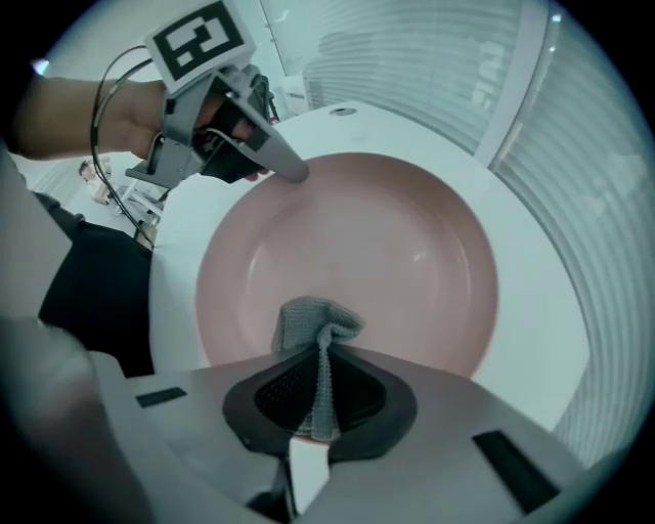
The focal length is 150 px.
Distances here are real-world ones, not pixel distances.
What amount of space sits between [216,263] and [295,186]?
0.409 feet

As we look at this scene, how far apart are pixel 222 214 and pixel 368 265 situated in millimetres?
217

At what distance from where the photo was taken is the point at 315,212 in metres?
0.167

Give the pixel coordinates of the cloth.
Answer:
(316,319)

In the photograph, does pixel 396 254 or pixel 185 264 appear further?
pixel 185 264

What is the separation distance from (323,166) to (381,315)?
16.7 cm

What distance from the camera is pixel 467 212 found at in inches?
4.10

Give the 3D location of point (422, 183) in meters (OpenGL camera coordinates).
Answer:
(0.094, 0.080, -0.130)

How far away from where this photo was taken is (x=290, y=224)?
0.168 metres

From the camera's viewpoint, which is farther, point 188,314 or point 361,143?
point 361,143

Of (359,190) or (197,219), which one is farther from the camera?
(197,219)

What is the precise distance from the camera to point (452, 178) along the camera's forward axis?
0.157 meters

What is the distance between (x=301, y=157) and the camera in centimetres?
22.5

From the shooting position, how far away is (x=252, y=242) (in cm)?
16.5

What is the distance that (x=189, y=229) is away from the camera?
0.677 feet

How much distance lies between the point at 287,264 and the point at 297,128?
0.329m

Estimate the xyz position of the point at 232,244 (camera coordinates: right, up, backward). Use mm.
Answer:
(-106, 22, -156)

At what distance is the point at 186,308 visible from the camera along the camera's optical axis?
156mm
